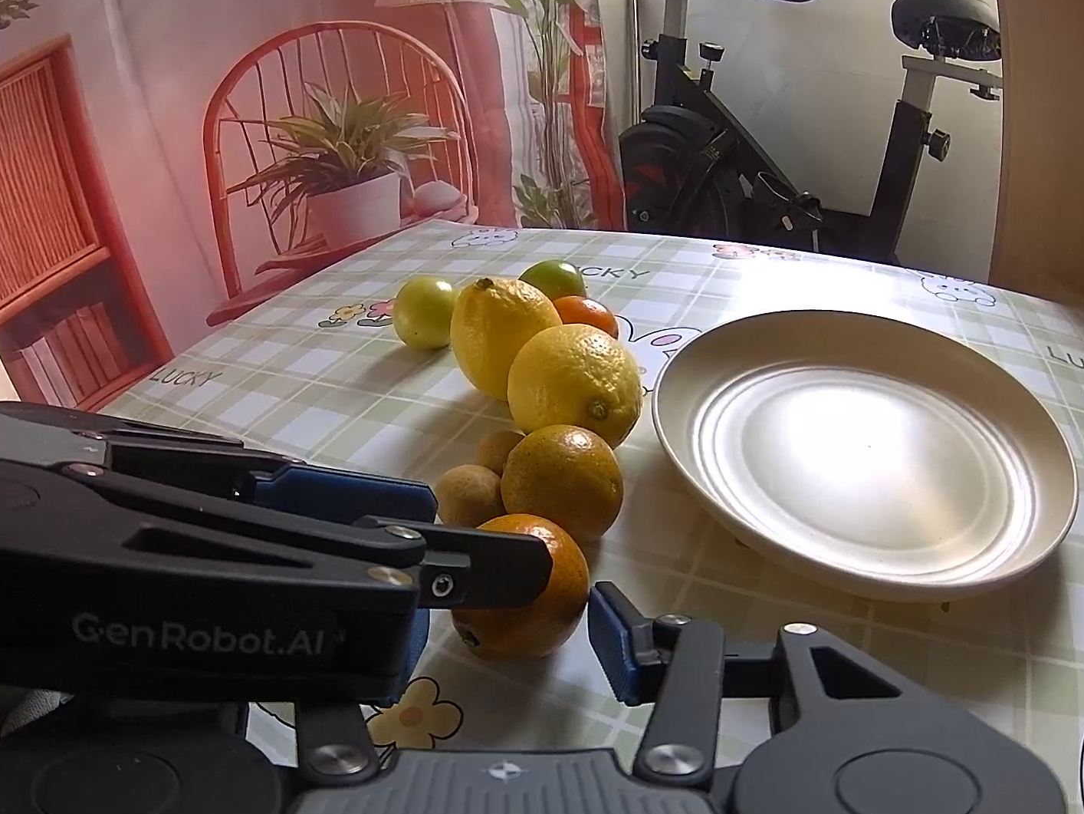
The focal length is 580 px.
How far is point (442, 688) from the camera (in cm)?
16.8
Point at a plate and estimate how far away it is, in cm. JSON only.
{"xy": [868, 451], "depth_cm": 21.4}
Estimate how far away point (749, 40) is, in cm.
105.6
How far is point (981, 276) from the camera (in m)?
0.914
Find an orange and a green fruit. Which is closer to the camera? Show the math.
Orange: at (532, 631), depth ≈ 15.2 cm
Green fruit: at (425, 299), depth ≈ 34.1 cm
Depths: 15.2 < 34.1
Closer: orange
